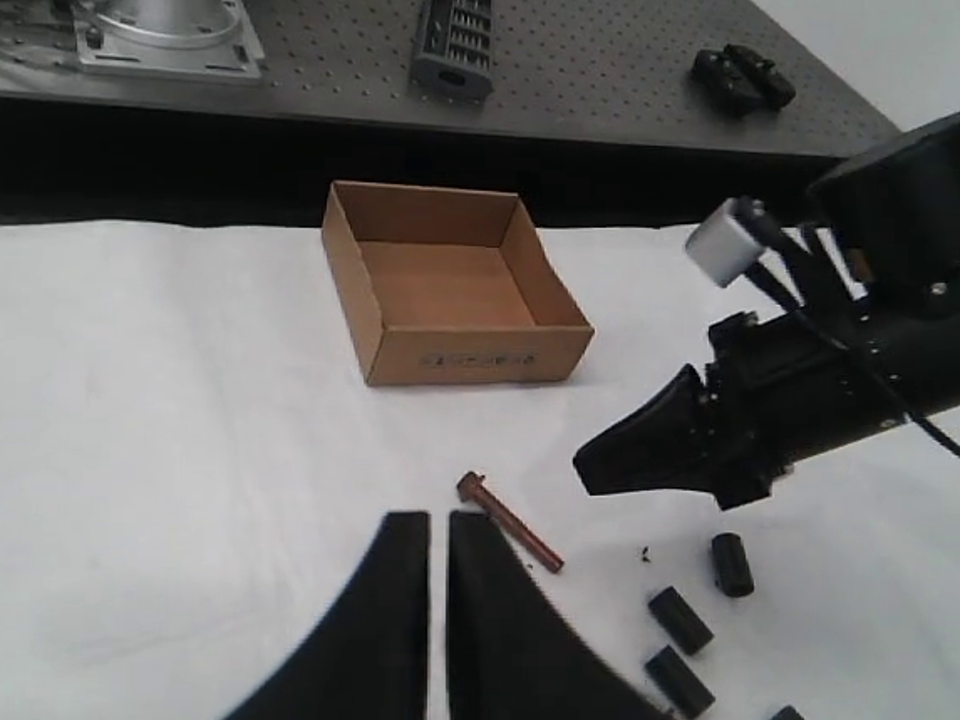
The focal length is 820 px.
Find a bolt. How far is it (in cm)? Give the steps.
Position in the image: (471, 486)
Opposite edges: (462, 478), (557, 573)
Apparent size = sqrt((557 - 462)^2 + (573 - 478)^2) = 134 px
True size: about 7.4 cm
Distance from the camera = focal length * true size / apparent size = 820 * 7.4 / 134 = 45.3 cm
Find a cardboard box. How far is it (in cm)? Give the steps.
Position in the image: (453, 297)
Opposite edges: (336, 283), (558, 279)
Apparent size = sqrt((558 - 336)^2 + (283 - 279)^2) = 222 px
True size: about 15.5 cm
Distance from the camera = focal length * true size / apparent size = 820 * 15.5 / 222 = 57.3 cm
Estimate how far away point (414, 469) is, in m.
0.48
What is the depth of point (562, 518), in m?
0.49
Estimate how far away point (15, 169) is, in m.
0.54
